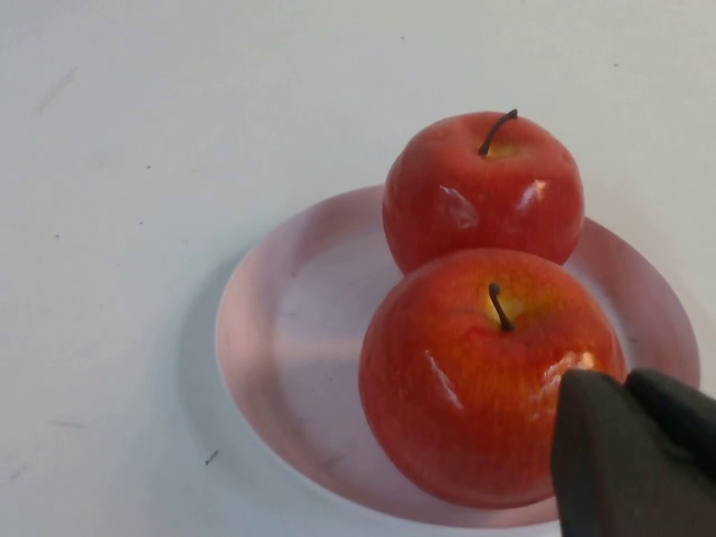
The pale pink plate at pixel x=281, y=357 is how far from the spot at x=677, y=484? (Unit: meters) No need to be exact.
Just about 0.21 m.
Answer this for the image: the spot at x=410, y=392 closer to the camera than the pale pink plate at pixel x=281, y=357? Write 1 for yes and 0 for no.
1
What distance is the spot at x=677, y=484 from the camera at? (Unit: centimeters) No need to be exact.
Depth: 8 cm.
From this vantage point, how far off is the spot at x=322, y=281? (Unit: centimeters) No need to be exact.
That's 30 cm.
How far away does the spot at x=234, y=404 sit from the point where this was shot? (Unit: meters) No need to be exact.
Roughly 0.25 m.
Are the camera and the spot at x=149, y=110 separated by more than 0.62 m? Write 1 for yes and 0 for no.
0
